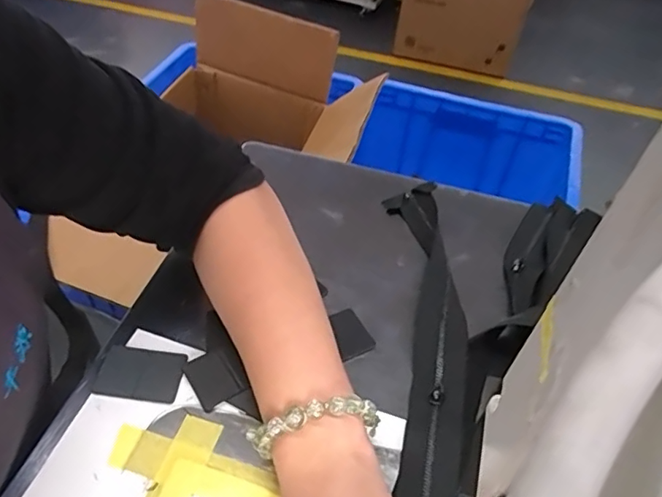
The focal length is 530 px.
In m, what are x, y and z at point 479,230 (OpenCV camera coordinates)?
(0.122, -0.015, 0.441)

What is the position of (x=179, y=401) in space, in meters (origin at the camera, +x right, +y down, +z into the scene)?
(-0.093, 0.094, 0.318)

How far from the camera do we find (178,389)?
1.059ft

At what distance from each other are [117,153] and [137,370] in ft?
0.46

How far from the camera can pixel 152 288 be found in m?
0.37

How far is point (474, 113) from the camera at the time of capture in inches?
36.44

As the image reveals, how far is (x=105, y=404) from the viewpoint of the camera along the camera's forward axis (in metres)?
0.31

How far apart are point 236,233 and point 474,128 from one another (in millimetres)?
719

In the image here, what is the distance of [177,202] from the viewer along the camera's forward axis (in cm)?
31.1

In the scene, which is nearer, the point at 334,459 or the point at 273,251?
the point at 334,459

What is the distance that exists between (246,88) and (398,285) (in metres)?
0.63

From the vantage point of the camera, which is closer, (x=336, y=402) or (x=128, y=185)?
(x=336, y=402)

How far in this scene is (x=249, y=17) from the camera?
2.744 feet

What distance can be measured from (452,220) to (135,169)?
0.858 feet

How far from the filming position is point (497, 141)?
0.94 meters

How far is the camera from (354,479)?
24.9cm

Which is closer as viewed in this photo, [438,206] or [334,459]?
[334,459]

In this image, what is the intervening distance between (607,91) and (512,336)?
2.35 m

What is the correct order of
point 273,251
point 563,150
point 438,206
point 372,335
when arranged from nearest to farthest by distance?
point 273,251 < point 372,335 < point 438,206 < point 563,150

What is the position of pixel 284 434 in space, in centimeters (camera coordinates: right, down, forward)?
(-2.4, 9.4, 26.5)

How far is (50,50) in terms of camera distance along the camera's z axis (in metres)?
0.24

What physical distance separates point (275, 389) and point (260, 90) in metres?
0.72

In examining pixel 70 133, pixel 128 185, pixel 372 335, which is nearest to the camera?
pixel 70 133
